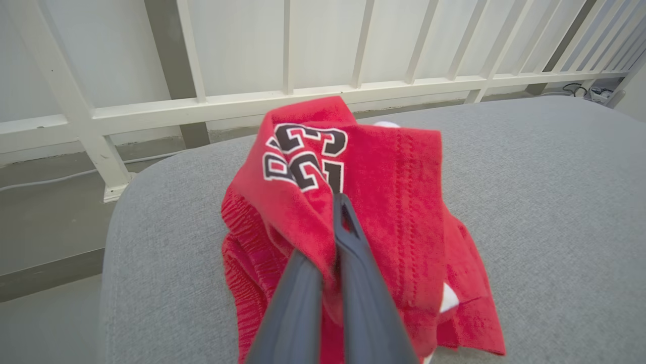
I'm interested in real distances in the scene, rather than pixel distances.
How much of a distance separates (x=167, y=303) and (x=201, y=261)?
0.104 ft

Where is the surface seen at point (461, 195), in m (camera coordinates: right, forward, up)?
(0.133, 0.235, -0.014)

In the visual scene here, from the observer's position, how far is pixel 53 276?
16.77 inches

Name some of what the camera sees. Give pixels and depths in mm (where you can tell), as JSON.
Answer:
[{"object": "seat", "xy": [530, 202], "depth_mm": 238}, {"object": "red jersey", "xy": [383, 166]}]

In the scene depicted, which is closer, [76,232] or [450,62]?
[76,232]

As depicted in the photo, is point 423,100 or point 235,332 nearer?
point 235,332

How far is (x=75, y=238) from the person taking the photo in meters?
0.446

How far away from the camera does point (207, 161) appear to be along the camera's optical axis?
25.2 centimetres

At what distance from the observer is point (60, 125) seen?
401 millimetres

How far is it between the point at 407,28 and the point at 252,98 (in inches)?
22.40

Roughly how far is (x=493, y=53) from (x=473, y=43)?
0.094 metres

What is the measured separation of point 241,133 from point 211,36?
26.8 cm

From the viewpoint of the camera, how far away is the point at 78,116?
0.406 m

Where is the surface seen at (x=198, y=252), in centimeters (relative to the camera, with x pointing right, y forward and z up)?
(-9.2, 17.9, -5.2)

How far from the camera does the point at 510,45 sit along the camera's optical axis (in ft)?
2.911

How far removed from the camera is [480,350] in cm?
14.2

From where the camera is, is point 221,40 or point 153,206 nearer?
point 153,206

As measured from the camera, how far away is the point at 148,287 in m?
0.166
